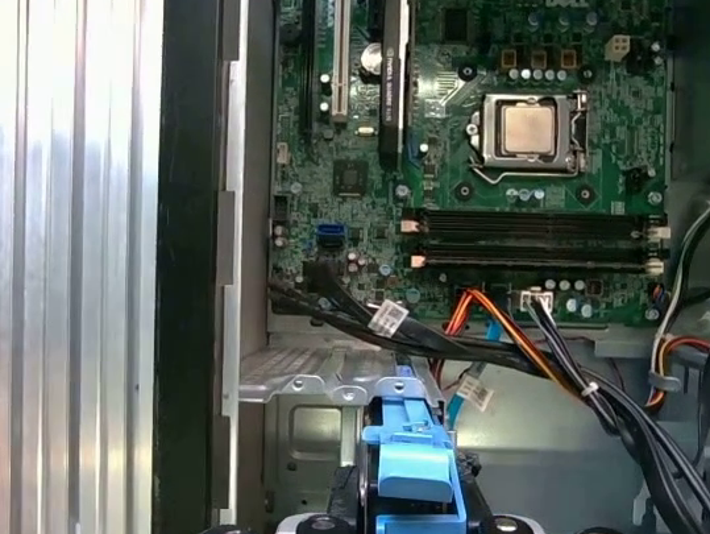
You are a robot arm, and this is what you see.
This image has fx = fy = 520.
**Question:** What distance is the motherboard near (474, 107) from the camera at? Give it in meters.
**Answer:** Approx. 0.33 meters.

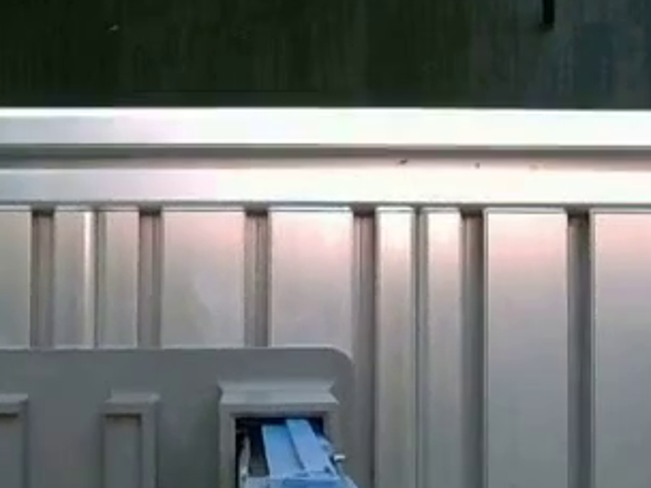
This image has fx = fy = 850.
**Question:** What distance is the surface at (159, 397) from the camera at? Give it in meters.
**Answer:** Approx. 0.30 meters.

